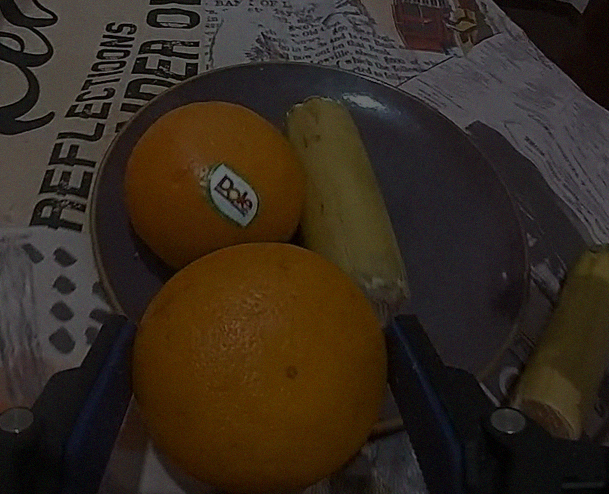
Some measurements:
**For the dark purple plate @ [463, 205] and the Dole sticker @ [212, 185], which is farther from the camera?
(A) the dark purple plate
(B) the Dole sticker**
A

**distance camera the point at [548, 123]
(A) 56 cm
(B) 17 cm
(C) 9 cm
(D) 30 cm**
D

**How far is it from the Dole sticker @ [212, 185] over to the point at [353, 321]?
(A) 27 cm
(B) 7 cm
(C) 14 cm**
B

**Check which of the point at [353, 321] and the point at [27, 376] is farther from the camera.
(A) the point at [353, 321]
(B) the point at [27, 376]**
B

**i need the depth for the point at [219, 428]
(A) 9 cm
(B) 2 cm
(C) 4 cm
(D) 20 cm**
A

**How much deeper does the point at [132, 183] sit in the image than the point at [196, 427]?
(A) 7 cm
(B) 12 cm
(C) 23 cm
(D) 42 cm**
A

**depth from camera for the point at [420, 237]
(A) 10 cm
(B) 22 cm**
B

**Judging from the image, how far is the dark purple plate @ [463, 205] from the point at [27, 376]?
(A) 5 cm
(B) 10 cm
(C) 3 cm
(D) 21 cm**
D

